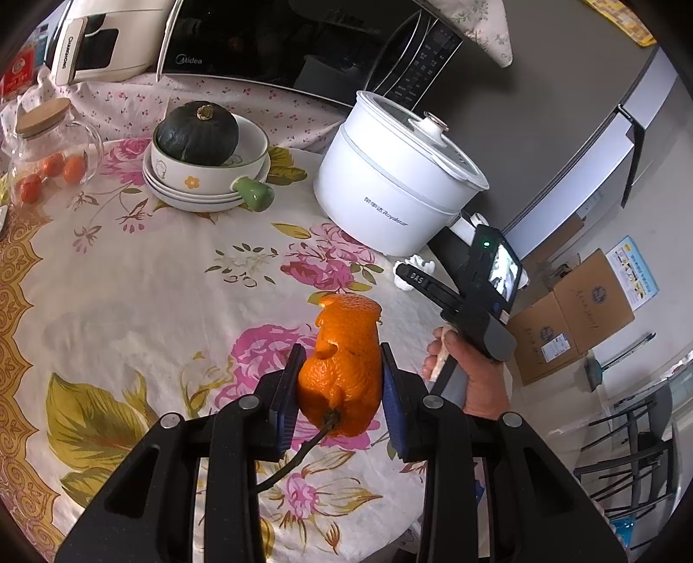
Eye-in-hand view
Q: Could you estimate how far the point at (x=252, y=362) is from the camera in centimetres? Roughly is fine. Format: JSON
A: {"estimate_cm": 22}
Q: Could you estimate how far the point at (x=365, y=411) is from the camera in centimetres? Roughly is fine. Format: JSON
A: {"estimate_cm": 9}
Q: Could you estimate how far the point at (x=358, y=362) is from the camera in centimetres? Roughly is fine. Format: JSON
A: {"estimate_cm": 10}
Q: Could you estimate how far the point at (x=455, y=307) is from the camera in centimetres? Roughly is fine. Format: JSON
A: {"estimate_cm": 22}
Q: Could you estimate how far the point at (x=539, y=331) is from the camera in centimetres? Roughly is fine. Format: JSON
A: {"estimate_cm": 91}
